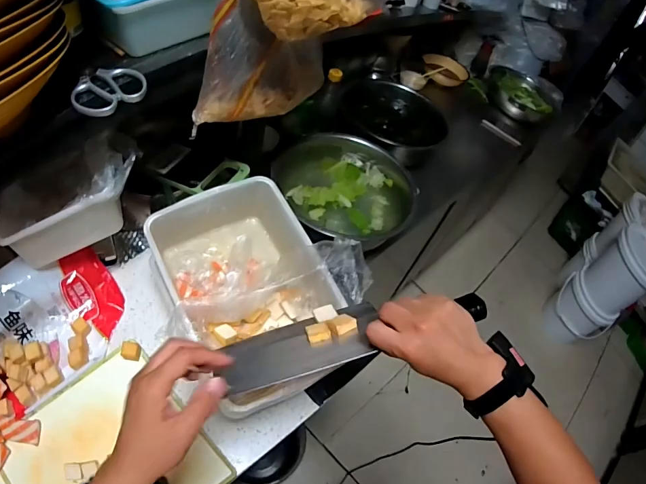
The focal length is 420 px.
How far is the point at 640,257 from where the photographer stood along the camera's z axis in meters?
1.296

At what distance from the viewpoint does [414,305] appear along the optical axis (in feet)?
1.302

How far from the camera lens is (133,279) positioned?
0.667 meters

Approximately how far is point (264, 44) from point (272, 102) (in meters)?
0.104

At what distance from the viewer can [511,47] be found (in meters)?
1.417

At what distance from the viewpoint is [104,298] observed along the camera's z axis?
24.44 inches

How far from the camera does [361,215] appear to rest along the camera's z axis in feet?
2.894

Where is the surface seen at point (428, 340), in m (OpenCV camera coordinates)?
(0.099, 0.088, 0.371)

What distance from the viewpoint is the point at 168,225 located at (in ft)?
1.809

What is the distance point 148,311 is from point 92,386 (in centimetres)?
15.7

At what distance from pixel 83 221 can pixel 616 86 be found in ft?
10.704

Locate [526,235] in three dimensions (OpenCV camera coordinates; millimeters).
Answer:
(1096, -72, 2074)

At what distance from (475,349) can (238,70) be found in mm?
454

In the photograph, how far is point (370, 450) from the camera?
1488 millimetres

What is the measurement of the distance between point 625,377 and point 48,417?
2.397 metres

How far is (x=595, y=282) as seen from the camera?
61.88 inches

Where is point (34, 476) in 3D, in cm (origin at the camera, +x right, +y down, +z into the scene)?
(-42.3, 33.4, 43.7)
